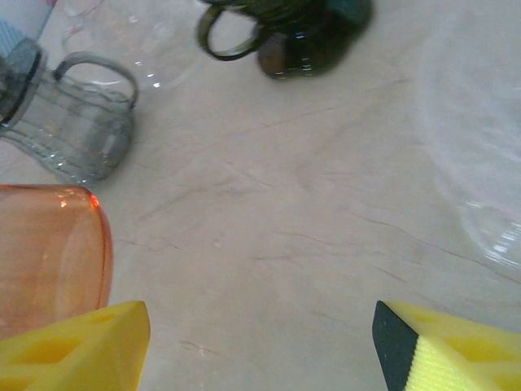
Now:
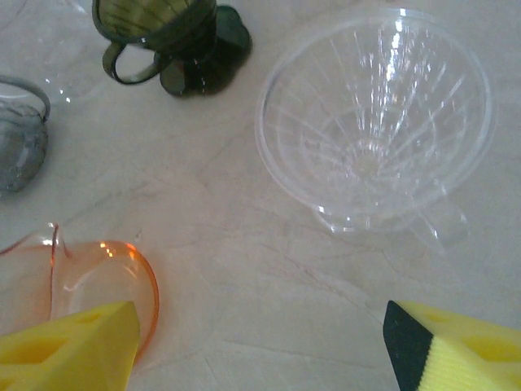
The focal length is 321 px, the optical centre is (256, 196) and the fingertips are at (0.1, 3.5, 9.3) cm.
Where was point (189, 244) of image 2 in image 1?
[280, 258]
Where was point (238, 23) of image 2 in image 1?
out of view
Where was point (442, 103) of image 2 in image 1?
out of view
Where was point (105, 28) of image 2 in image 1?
out of view
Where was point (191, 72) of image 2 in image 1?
[294, 47]
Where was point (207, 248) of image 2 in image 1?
[303, 265]
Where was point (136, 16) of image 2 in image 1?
out of view
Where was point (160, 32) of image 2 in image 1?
out of view
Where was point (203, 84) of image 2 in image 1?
[308, 63]
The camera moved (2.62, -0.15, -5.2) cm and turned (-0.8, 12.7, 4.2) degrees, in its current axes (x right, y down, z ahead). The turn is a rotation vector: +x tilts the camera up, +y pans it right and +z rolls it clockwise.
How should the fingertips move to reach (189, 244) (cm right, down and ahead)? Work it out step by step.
Match in image 1: (280, 258)
Lens distortion: small
Corrected for the turn = (280, 258) rotated by (0.8, -12.7, -4.2) degrees = (213, 254)
Shift in x = 213 - 189 = 24 px
Pixels from centre = 213 - 256 = -43 px
Depth = (focal length * move right - pixels from centre * move ahead) / shift = (321 * 2.62 - (-43) * (-5.2)) / 24 = (841.02 - 223.6) / 24 = 617.42 / 24 = 25.7 cm
Right of the camera = (x - centre x) * depth / focal length = (189 - 256) * 25.7 / 321 = -5.4 cm
Down from the camera = (y - centre y) * depth / focal length = (244 - 196) * 25.7 / 321 = 3.8 cm
Offset = (right, down, depth) - fingertips = (-5.4, 3.8, 25.7) - (0.1, 3.5, 9.3) = (-5.5, 0.3, 16.4) cm
Would closing now pinch that exact spot? no
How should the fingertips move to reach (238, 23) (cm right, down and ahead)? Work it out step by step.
Match in image 1: out of view, so can't triangulate
Depth by eye ~ 28.2 cm
Right of the camera ~ -1.6 cm
Down from the camera ~ -15.4 cm
Offset = (right, down, depth) - fingertips = (-1.6, -15.4, 28.2) - (0.1, 3.5, 9.3) = (-1.7, -18.9, 18.9) cm
Would closing now pinch that exact spot? no
